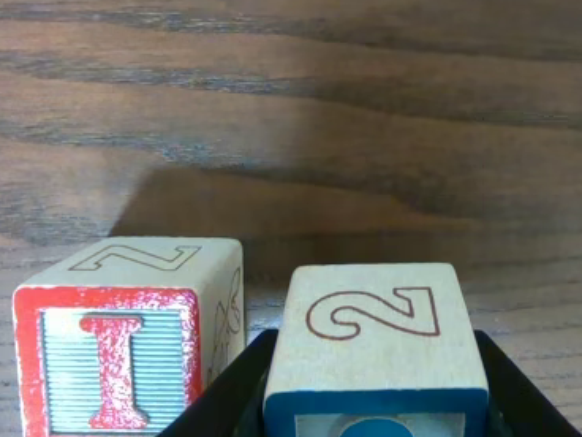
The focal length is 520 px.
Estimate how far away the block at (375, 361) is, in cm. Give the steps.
Real span ≈ 3.0 cm
Endpoints: (272, 361), (479, 361)
Span in the image = 479 − 272 = 207 px
Depth = focal length × real span ÷ span in the image = 520 × 3.0 ÷ 207 = 7.5 cm
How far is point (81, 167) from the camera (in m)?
0.107
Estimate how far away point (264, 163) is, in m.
0.108
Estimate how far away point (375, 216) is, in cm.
11.0
